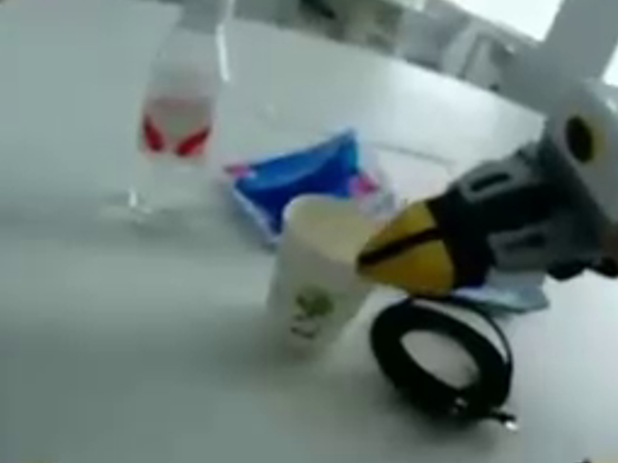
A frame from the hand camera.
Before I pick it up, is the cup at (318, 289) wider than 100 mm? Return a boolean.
False
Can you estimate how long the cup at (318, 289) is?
96 mm.
